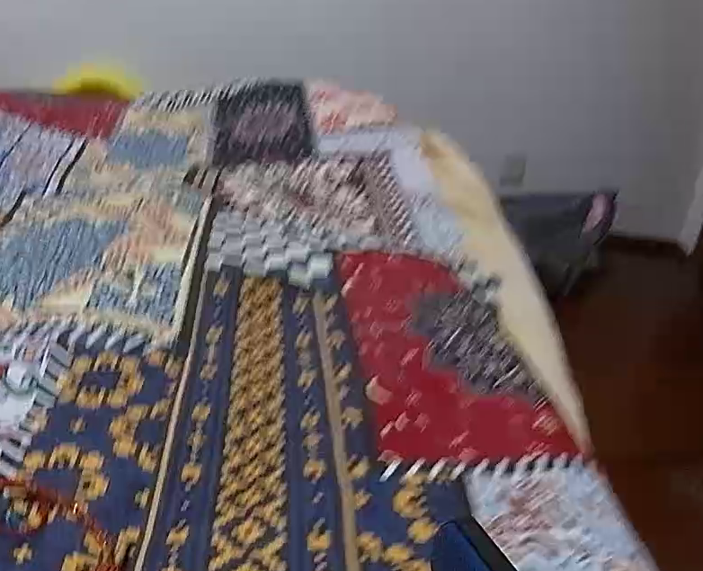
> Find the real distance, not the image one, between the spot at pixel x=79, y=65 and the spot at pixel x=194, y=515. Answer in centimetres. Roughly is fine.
146 centimeters
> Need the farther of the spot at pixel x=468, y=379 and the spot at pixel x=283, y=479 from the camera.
the spot at pixel x=468, y=379
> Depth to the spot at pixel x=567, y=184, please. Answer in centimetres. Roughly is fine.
177 centimeters
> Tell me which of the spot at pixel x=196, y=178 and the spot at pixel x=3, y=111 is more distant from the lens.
the spot at pixel x=3, y=111
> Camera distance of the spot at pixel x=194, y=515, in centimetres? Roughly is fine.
18 centimeters
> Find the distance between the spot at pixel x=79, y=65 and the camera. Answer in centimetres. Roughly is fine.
129 centimeters
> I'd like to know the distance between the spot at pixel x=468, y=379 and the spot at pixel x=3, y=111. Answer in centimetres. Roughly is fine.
72 centimeters
